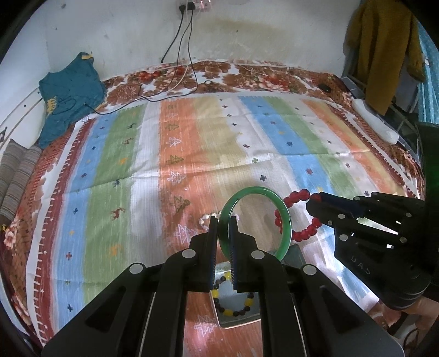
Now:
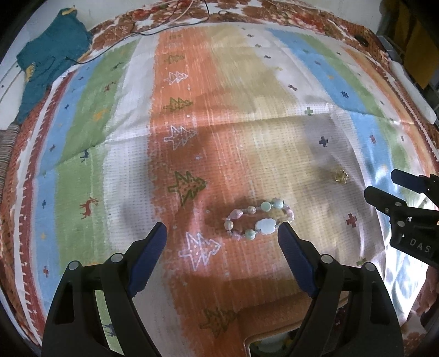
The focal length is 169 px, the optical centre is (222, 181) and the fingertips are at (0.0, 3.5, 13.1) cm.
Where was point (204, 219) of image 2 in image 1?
[188, 219]
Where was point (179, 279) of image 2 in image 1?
[172, 247]
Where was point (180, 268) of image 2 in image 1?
[174, 241]
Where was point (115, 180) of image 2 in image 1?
[138, 198]
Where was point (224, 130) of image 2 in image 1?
[201, 175]
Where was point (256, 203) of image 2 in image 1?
[217, 212]
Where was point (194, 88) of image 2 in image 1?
[184, 149]
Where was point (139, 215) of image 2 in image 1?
[152, 217]
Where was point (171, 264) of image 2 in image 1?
[169, 239]
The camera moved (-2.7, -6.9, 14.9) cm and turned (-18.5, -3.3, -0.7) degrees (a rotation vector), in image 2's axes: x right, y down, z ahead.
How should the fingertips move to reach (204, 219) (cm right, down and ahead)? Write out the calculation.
Same point in image 1: (188, 219)
Lens distortion: small
With the camera's turn undone = (188, 219) rotated by (18.5, 3.3, 0.7) degrees = (199, 163)
Shift in y = 163 - 219 = -56 px
Pixels from centre = 163 - 181 = -18 px
Depth = (focal length * move down - pixels from centre * move ahead) / shift = (169 * (-6.9) - (-18) * 14.9) / (-56) = (-1166.1 - (-268.2)) / (-56) = -897.9 / (-56) = 16.0 cm
Right of the camera = (x - centre x) * depth / focal length = (204 - 222) * 16.0 / 169 = -1.7 cm
Down from the camera = (y - centre y) * depth / focal length = (219 - 181) * 16.0 / 169 = 3.6 cm
Offset = (right, down, depth) - fingertips = (-1.7, 3.6, 16.0) - (0.0, 3.5, 13.1) = (-1.7, 0.1, 2.9) cm
Between the fingers? no
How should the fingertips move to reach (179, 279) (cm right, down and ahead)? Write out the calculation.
Same point in image 1: (172, 247)
Lens distortion: noticeable, but triangulation still works here
With the camera's turn undone = (172, 247) rotated by (18.5, 3.3, 0.7) degrees = (185, 188)
Shift in y = 188 - 279 = -91 px
Pixels from centre = 188 - 181 = 7 px
Depth = (focal length * move down - pixels from centre * move ahead) / shift = (169 * (-6.9) - 7 * 14.9) / (-91) = (-1166.1 - 104.3) / (-91) = -1270.4 / (-91) = 14.0 cm
Right of the camera ~ -4.2 cm
Down from the camera ~ 9.5 cm
Offset = (right, down, depth) - fingertips = (-4.2, 9.5, 14.0) - (0.0, 3.5, 13.1) = (-4.2, 6.0, 0.9) cm
Between the fingers? no
